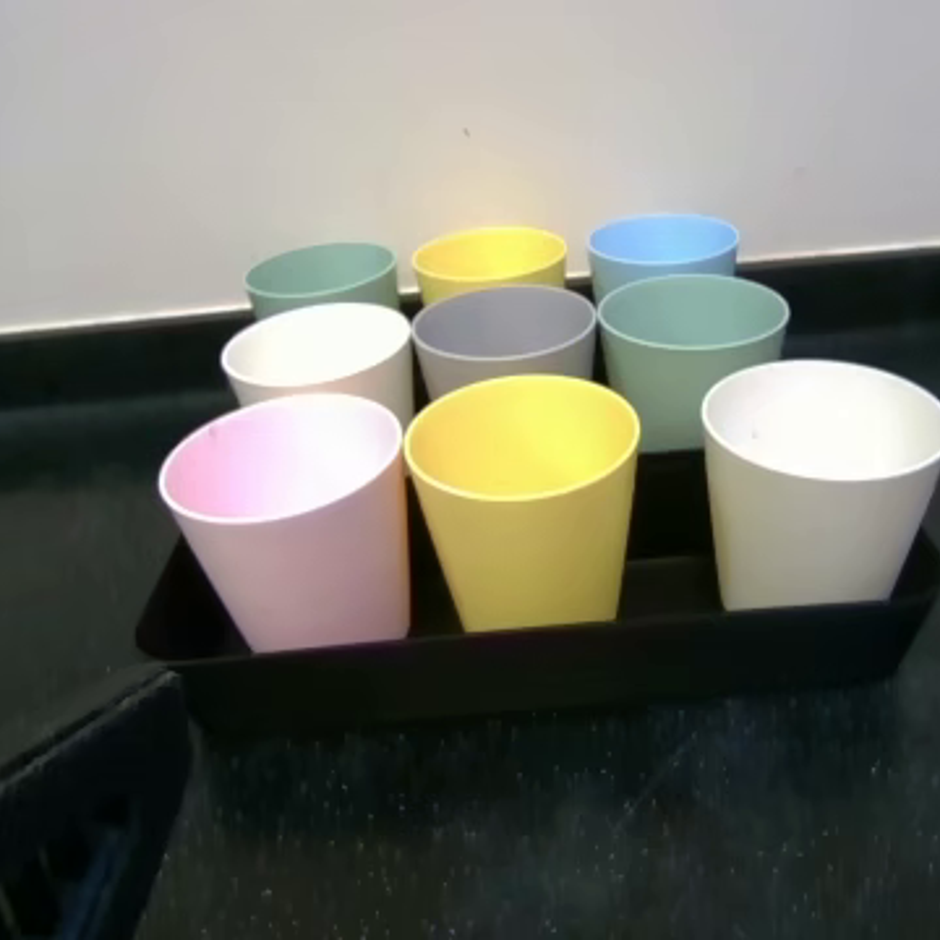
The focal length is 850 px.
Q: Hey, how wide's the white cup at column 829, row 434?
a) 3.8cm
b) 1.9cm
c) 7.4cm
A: c) 7.4cm
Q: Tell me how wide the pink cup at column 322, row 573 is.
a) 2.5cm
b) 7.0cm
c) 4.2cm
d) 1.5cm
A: b) 7.0cm
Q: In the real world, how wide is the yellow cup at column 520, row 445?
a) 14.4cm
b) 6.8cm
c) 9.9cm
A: b) 6.8cm
